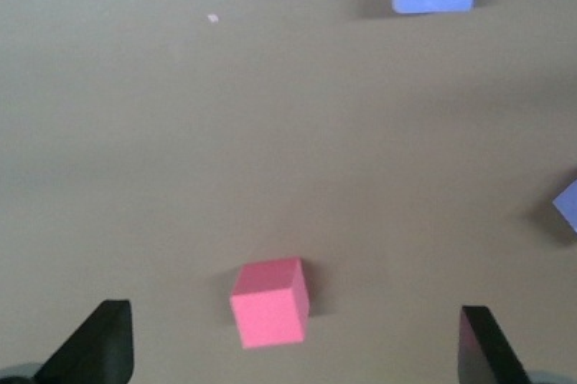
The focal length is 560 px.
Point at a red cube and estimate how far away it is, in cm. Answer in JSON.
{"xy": [271, 301], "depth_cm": 51.9}
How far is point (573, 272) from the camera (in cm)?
56.6
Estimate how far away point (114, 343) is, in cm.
13.8
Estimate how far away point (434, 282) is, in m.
0.575
